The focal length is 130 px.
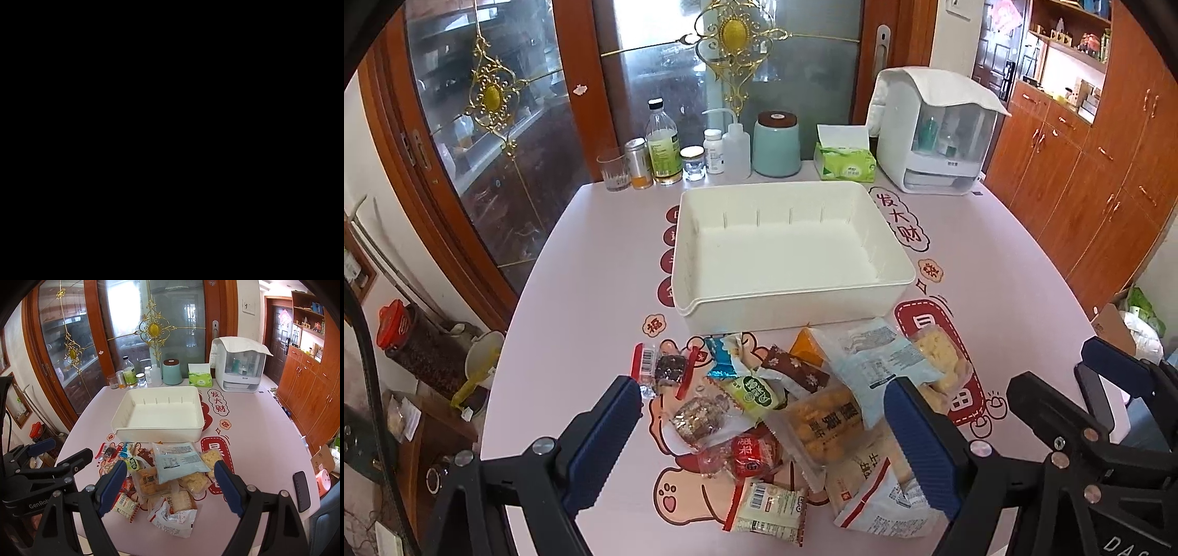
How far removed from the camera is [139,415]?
1.846 feet

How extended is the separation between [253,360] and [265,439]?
39.7cm

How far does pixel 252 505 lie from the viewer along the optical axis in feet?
0.18

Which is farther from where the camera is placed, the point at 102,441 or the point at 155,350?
the point at 155,350

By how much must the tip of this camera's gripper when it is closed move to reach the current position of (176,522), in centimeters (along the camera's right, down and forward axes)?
(1.3, 17.2, 9.5)

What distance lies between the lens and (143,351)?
678 millimetres

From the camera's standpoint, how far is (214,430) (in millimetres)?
472

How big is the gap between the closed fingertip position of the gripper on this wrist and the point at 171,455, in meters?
0.21

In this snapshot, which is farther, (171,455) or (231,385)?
(231,385)

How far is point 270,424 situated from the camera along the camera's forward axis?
461mm

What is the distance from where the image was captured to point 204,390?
2.170 feet

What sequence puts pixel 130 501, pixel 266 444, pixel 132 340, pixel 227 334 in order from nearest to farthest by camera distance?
pixel 130 501
pixel 266 444
pixel 227 334
pixel 132 340

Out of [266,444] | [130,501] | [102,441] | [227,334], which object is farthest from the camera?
[227,334]

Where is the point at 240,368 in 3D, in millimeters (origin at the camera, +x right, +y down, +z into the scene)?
(354, -293, 541)

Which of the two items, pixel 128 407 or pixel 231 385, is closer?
pixel 128 407

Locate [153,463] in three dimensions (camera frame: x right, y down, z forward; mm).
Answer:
(-52, 116, 389)

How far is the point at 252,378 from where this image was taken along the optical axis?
0.55 meters

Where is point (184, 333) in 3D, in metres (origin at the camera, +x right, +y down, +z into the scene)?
(0.079, -0.525, 0.598)

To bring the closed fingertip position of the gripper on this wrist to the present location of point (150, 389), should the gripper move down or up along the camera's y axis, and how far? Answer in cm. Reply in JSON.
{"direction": "up", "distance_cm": 19.9}

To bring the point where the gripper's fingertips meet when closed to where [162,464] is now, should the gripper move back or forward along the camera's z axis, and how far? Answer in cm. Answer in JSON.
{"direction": "forward", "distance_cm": 17.8}

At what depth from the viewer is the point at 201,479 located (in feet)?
1.04

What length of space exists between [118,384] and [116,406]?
20.0cm

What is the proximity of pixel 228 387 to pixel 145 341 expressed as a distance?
53.6cm

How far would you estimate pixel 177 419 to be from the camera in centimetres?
52.5

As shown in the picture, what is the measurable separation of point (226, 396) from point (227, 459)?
361mm

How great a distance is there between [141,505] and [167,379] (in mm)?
628

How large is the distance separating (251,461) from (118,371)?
2.650 ft
